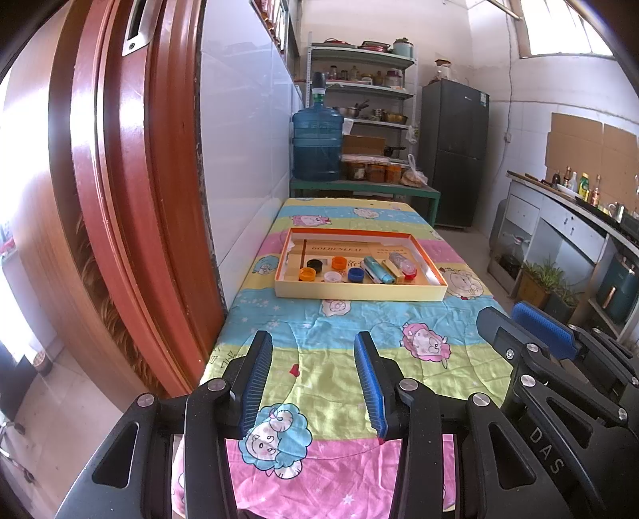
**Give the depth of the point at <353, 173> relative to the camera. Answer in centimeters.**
Roughly 122.6 cm.

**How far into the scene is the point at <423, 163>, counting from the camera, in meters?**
Around 2.059 m.

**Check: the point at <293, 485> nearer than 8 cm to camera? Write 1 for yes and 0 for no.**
0

